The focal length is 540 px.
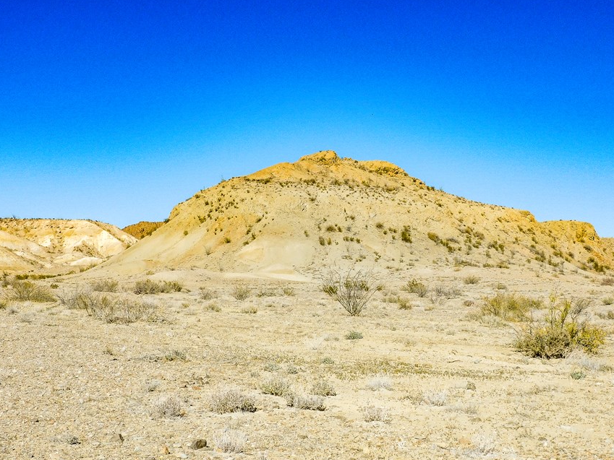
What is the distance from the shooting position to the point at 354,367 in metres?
11.5

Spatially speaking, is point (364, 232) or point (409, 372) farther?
point (364, 232)

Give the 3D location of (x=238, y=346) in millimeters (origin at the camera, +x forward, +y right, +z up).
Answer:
(14087, -1784, -3039)

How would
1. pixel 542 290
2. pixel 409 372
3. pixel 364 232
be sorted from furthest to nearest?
pixel 364 232, pixel 542 290, pixel 409 372

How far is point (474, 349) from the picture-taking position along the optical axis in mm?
13940

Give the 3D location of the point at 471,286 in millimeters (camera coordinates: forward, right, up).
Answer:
(34568, 10685, -3675)

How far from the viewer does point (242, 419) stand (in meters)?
7.56

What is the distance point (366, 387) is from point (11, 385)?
233 inches

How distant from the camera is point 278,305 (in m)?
24.6

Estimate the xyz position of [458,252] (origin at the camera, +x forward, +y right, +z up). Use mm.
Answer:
(50570, 14441, -2139)

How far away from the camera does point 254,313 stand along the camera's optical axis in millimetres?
21760

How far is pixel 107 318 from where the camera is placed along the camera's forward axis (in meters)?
18.1

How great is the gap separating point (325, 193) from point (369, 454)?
51.6m

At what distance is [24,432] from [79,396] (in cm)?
175

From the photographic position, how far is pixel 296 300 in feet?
90.2

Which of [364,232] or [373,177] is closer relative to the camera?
[364,232]

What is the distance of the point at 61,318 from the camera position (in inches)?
749

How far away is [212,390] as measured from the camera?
9.25 meters

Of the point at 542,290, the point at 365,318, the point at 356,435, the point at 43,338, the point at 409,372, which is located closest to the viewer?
the point at 356,435

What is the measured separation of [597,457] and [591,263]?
59127 mm

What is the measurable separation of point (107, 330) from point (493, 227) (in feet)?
163

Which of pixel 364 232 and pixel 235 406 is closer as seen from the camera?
pixel 235 406

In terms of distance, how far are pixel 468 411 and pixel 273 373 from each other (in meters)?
4.07
